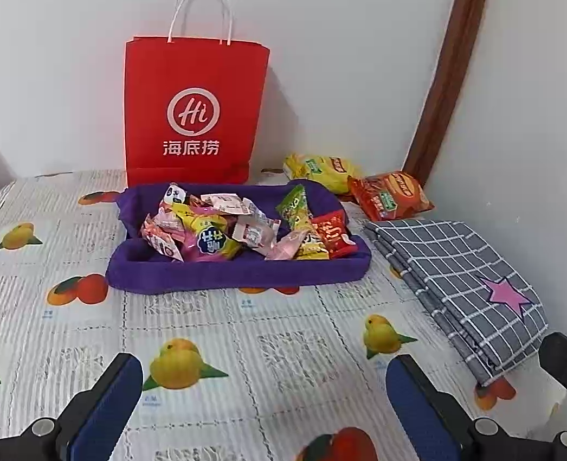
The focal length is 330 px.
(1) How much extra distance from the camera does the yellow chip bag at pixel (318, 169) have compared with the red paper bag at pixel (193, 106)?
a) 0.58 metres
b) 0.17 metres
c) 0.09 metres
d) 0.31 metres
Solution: b
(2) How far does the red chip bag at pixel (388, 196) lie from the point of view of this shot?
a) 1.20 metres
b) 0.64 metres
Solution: b
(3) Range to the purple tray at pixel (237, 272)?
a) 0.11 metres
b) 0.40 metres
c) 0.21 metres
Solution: b
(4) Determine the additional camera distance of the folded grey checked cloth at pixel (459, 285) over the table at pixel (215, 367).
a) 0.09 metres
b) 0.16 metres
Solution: b
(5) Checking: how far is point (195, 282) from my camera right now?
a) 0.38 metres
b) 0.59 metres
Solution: a
